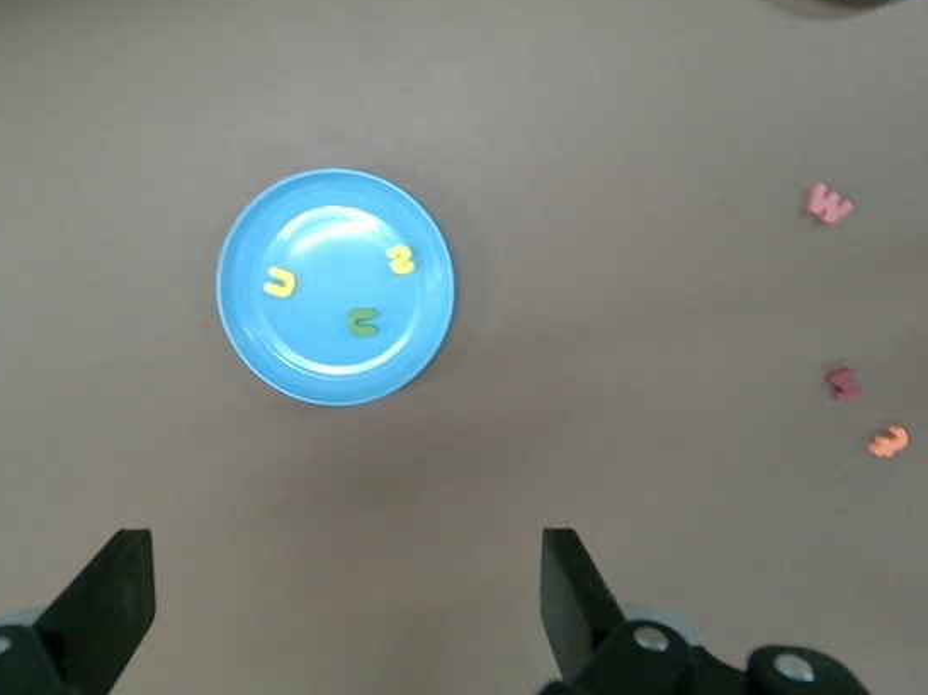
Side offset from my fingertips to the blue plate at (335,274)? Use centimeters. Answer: 3.8 left
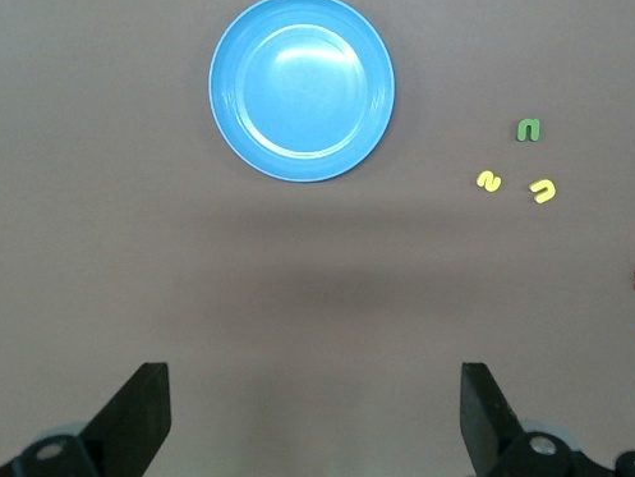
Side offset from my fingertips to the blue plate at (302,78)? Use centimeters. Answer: 4.0 left
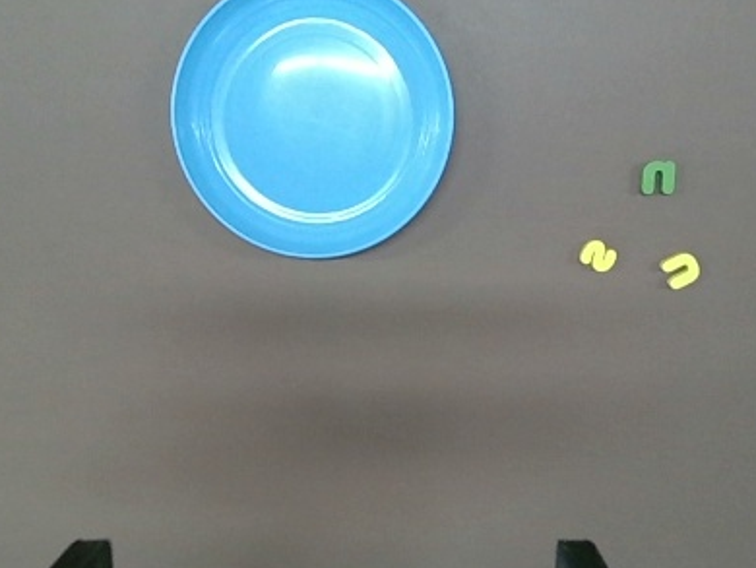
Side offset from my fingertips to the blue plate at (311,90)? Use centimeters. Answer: 4.2 left
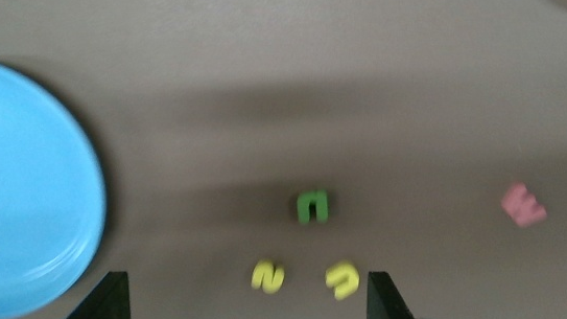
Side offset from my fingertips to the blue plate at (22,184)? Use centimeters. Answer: 18.1 left
